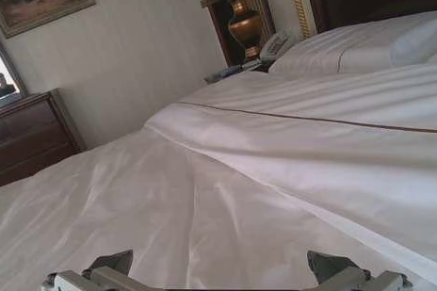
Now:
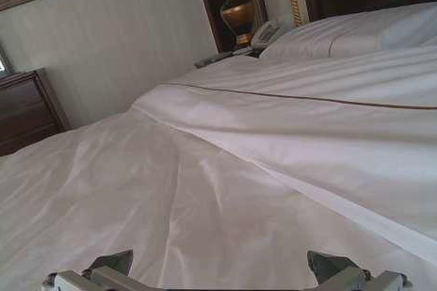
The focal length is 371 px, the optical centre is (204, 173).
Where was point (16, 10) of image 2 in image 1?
[29, 34]
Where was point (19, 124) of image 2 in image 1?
[35, 145]
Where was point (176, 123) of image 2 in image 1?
[190, 144]
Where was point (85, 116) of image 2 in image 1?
[99, 136]
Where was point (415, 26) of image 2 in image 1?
[425, 36]
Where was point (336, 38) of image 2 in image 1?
[345, 50]
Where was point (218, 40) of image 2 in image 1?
[226, 54]
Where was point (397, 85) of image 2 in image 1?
[410, 107]
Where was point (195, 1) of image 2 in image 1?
[203, 17]
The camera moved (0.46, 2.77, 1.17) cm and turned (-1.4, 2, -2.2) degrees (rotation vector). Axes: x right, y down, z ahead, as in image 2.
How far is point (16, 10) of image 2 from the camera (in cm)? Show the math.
In image 1: (29, 34)
Lens distortion: small
With the camera's turn undone = (29, 34) rotated by (1.4, -2, 2.2) degrees = (17, 14)
Parallax in y = 14 - 10 = 4 px, too small to triangulate
Depth ≈ 297.7 cm
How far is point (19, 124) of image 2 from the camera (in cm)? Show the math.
In image 1: (35, 145)
Lens distortion: small
With the camera's turn undone = (35, 145) rotated by (1.4, -2, 2.2) degrees = (20, 128)
Parallax in y = 128 - 124 = 4 px, too small to triangulate
Depth ≈ 279.1 cm
